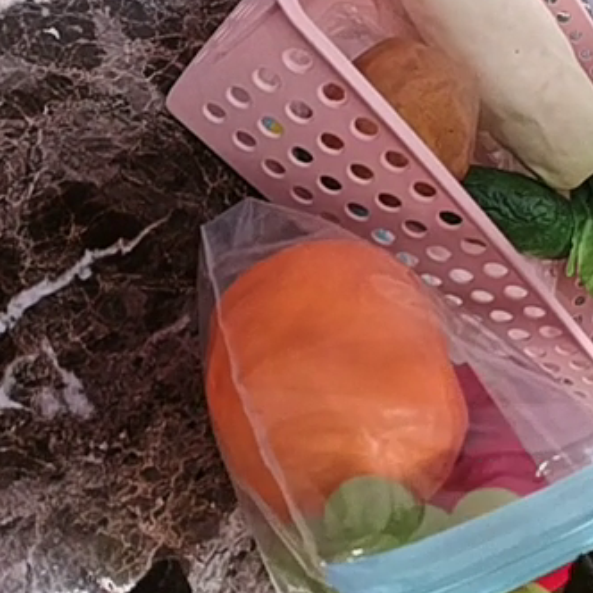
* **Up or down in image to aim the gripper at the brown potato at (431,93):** up
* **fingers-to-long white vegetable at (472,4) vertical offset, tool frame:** 9.0 centimetres up
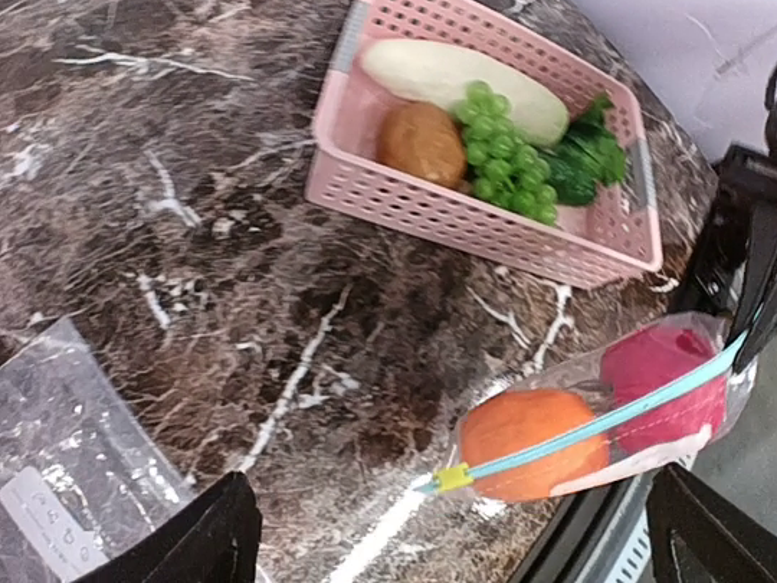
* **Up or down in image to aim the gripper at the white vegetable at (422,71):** up
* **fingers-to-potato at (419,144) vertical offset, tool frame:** 0.8 centimetres up
